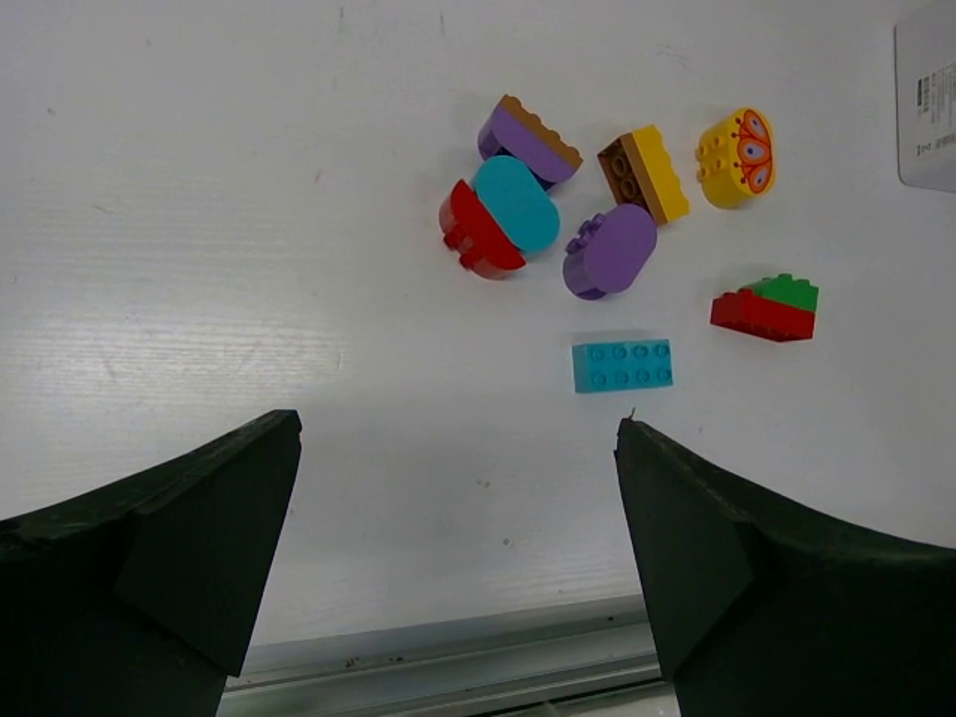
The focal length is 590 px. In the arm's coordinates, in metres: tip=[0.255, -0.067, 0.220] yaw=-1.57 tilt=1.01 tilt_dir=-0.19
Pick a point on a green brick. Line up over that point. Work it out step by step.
Green brick: at (784, 290)
Spot straight below the gripper: (363, 425)
Error right in the picture ≈ 0.283 m
Error up in the picture ≈ 0.095 m
Picture right, in the arm's axes = (cos(yaw), sin(yaw)) = (cos(-1.57), sin(-1.57)) = (0.001, -1.000)
Picture up, in the arm's axes = (-sin(yaw), cos(yaw)) = (1.000, 0.001)
Move = error right × picture right + error up × picture up = 0.283 × (0.001, -1.000) + 0.095 × (1.000, 0.001) = (0.095, -0.283) m
Target = tip + move = (0.255, -0.067) + (0.095, -0.283) = (0.350, -0.350) m
Length of the move = √(0.095² + (-0.283)²) = 0.299 m
Lined up before the move (within 0.02 m)? 0.299 ≥ 0.02, so no
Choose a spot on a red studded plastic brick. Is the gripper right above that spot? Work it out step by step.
Red studded plastic brick: at (744, 312)
Spot straight below the gripper: (363, 425)
Error right in the picture ≈ 0.249 m
Error up in the picture ≈ 0.077 m
Picture right, in the arm's axes = (cos(yaw), sin(yaw)) = (cos(-1.57), sin(-1.57)) = (0.001, -1.000)
Picture up, in the arm's axes = (-sin(yaw), cos(yaw)) = (1.000, 0.001)
Move = error right × picture right + error up × picture up = 0.249 × (0.001, -1.000) + 0.077 × (1.000, 0.001) = (0.077, -0.249) m
Target = tip + move = (0.255, -0.067) + (0.077, -0.249) = (0.332, -0.316) m
Length of the move = √(0.077² + (-0.249)²) = 0.261 m
Lined up (within 0.02 m)? 0.261 ≥ 0.02, so no
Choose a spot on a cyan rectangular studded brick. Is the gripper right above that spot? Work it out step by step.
Cyan rectangular studded brick: at (625, 365)
Spot straight below the gripper: (363, 425)
Error right in the picture ≈ 0.164 m
Error up in the picture ≈ 0.040 m
Picture right, in the arm's axes = (cos(yaw), sin(yaw)) = (cos(-1.57), sin(-1.57)) = (0.001, -1.000)
Picture up, in the arm's axes = (-sin(yaw), cos(yaw)) = (1.000, 0.001)
Move = error right × picture right + error up × picture up = 0.164 × (0.001, -1.000) + 0.040 × (1.000, 0.001) = (0.040, -0.164) m
Target = tip + move = (0.255, -0.067) + (0.040, -0.164) = (0.295, -0.231) m
Length of the move = √(0.040² + (-0.164)²) = 0.169 m
Lined up (within 0.02 m)? 0.169 ≥ 0.02, so no
